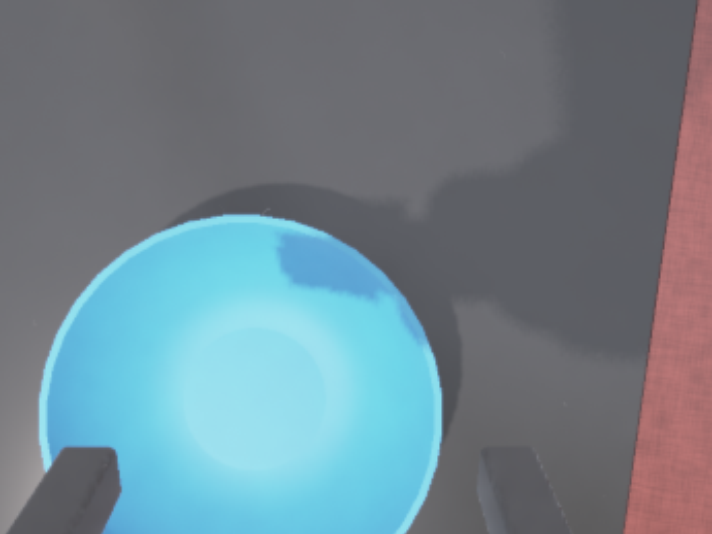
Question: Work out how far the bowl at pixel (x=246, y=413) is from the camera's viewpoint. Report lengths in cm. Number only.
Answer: 31.6

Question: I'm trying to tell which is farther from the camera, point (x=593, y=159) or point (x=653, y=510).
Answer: point (x=653, y=510)

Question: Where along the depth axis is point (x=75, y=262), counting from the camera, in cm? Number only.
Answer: 32.0

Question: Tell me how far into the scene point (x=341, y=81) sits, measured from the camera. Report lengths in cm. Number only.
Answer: 32.7

